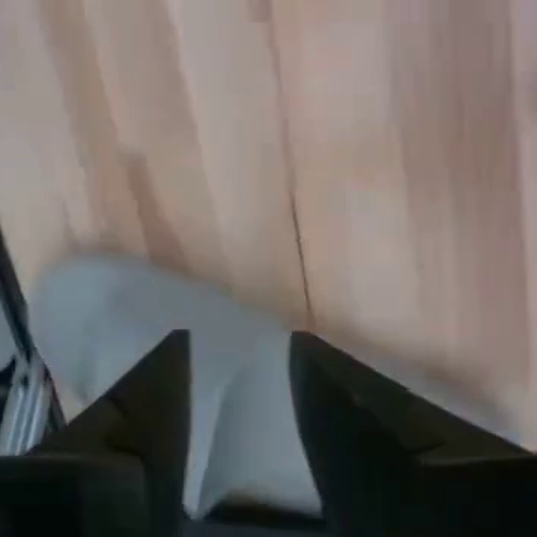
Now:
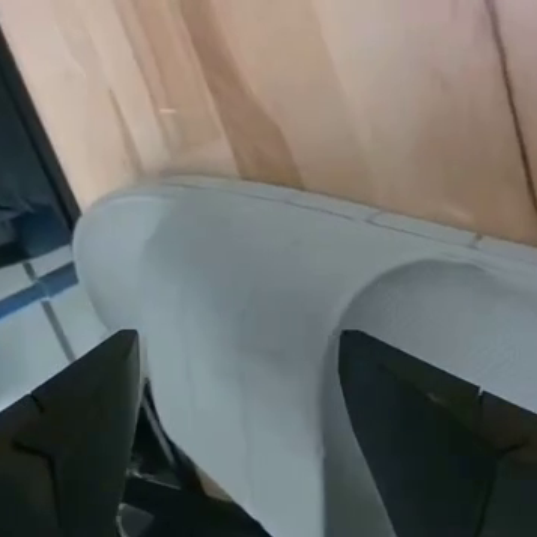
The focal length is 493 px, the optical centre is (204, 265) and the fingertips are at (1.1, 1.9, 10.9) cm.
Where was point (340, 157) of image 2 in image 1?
[213, 259]
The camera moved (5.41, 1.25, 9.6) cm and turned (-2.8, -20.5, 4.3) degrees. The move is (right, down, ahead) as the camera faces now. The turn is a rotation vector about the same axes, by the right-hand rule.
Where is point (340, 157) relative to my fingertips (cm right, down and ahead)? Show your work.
Same point in image 1: (213, 259)
Lens distortion: small
Without the rotation = (213, 259) rotated by (2.8, 20.5, -4.3) degrees = (397, 226)
Disparity in y = 226 - 157 = 69 px
Pixels from centre = 226 - 265 = -39 px
Depth = (focal length · move down - pixels from centre · move ahead) / disparity = (493 · 1.25 - (-39) · 9.6) / 69 = (616.25 - (-374.4)) / 69 = 990.65 / 69 = 14.4 cm
Right of the camera = (x - centre x) · depth / focal length = (340 - 204) · 14.4 / 493 = 4.0 cm
Down from the camera = (y - centre y) · depth / focal length = (157 - 265) · 14.4 / 493 = -3.2 cm
Offset = (right, down, depth) - fingertips = (4.0, -3.2, 14.4) - (1.1, 1.9, 10.9) = (2.9, -5.1, 3.5) cm
Between the fingers? no
